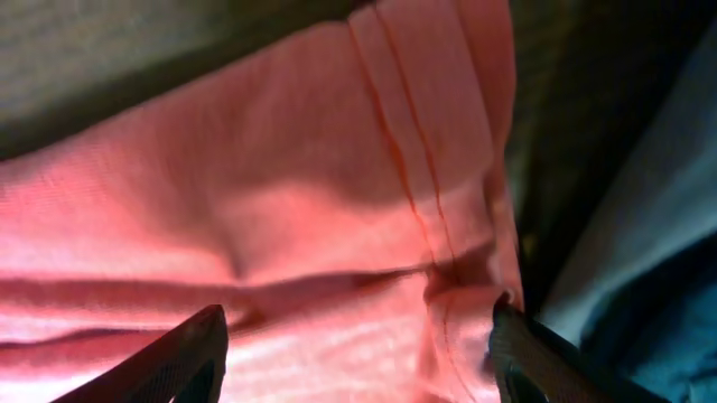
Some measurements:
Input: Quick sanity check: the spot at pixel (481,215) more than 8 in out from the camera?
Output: no
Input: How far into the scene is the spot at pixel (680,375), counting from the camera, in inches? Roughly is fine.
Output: 4 in
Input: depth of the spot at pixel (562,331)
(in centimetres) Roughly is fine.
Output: 10 cm
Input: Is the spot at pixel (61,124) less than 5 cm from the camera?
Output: no
